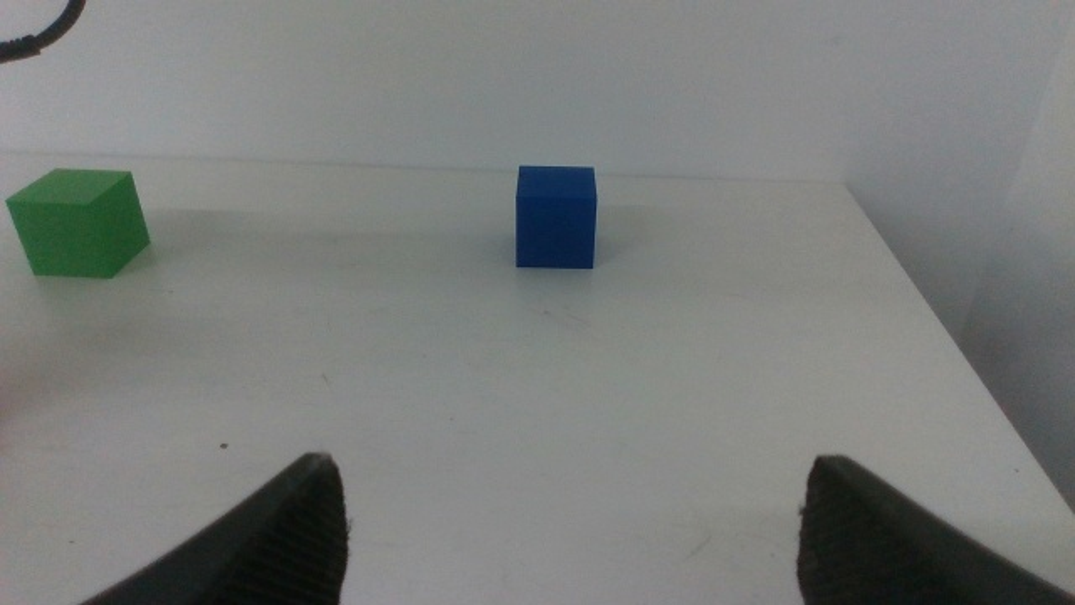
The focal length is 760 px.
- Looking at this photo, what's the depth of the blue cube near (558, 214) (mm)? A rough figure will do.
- 472 millimetres
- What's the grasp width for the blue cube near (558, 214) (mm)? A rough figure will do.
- 49 millimetres
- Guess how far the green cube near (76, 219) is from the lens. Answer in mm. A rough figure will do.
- 456 millimetres
